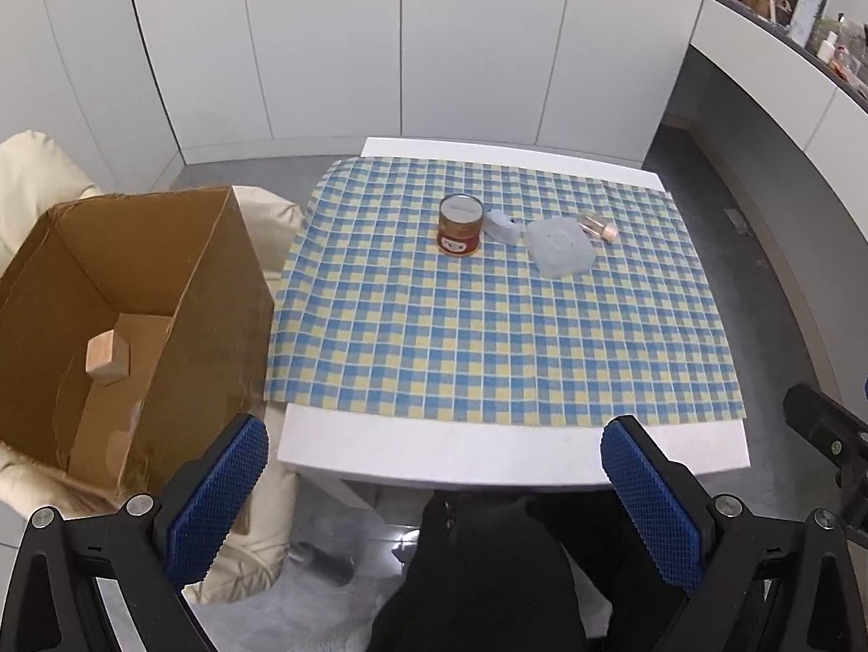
[request] After the wrist spins the camera 180 degrees about its viewing axis, where does the box located at (x=163, y=270) appear, left or right?
[reply] right
[request] Where should a highlight box go to cover the box located at (x=163, y=270), right or left?
[reply] left
